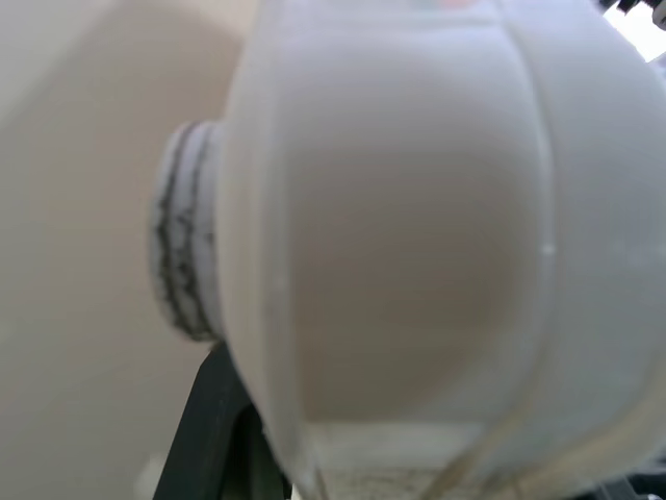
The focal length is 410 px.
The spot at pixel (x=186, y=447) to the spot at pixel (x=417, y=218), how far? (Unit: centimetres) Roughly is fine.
5
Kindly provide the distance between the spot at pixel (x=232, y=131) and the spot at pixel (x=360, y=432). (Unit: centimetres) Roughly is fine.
5
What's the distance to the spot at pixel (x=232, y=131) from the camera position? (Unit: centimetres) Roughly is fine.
6
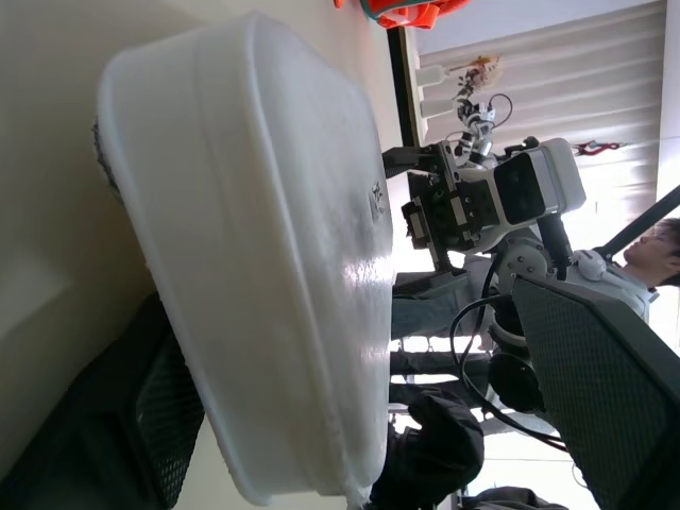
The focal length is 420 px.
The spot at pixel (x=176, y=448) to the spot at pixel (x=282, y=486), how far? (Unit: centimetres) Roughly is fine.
2
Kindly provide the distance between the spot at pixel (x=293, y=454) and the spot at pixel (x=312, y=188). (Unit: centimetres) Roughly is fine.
4
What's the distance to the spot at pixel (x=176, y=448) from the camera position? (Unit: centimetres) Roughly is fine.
7
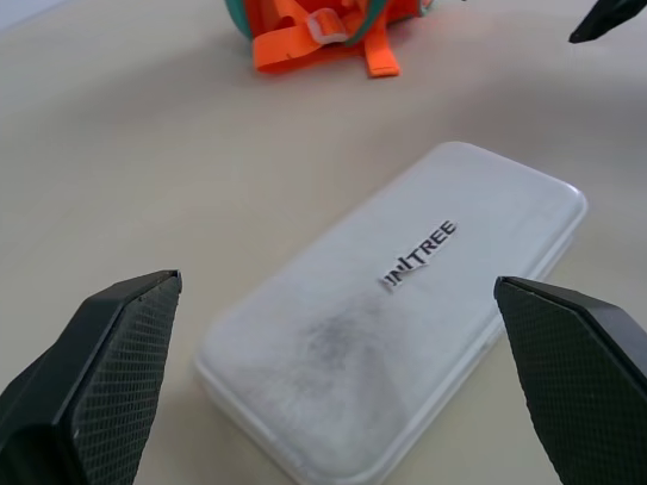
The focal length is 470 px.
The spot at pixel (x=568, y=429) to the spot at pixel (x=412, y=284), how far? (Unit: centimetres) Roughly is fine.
9
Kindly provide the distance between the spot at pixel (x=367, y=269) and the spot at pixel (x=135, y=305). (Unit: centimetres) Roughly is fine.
11
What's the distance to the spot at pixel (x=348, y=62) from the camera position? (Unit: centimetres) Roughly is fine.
35
